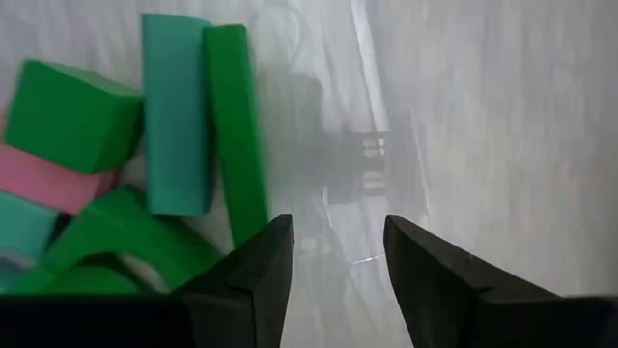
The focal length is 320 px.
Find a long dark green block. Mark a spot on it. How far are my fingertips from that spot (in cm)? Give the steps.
Where the fingertips would meet: pixel (339, 228), depth: about 10.9 cm
Long dark green block: pixel (232, 126), depth: about 11.2 cm
Ahead = object depth - fingertip depth = 11.2 - 10.9 = 0.3 cm
Right of the fingertips: about -3.8 cm
Down from the fingertips: about -3.6 cm
Total distance = sqrt(ahead^2 + right^2 + down^2) = sqrt(0.3^2 + (-3.8)^2 + (-3.6)^2) = 5.2 cm
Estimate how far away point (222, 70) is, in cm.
10.8
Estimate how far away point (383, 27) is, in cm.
13.4
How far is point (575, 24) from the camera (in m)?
0.139
